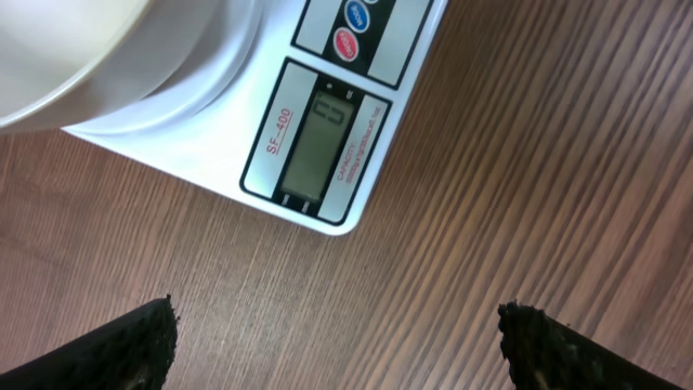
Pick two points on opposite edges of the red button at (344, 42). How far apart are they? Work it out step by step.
Real span: about 1.6 cm
Edges: (338, 29), (353, 60)
Span in the image = sqrt((353 - 338)^2 + (60 - 29)^2) = 34 px
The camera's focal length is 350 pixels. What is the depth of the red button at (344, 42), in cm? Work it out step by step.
Distance = focal length * real span / span in the image = 350 * 1.6 / 34 = 16.5 cm
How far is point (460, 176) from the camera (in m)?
0.19
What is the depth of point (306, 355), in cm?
20.5
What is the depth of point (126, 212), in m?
0.20
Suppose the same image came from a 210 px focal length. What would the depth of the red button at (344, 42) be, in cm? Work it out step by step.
Distance = focal length * real span / span in the image = 210 * 1.6 / 34 = 9.9 cm
